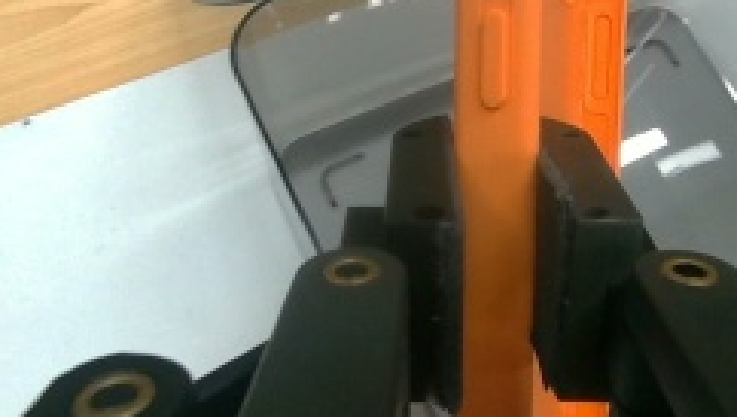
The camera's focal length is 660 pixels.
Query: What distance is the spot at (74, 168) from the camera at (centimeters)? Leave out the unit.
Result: 29.3
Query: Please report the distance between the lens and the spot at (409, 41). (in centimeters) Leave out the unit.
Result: 31.7
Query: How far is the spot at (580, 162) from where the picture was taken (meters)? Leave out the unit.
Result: 0.094
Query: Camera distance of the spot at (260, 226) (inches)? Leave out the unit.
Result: 11.3
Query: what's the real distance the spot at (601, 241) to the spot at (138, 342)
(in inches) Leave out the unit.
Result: 9.1
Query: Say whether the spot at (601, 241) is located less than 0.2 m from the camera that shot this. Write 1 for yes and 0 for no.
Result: 1
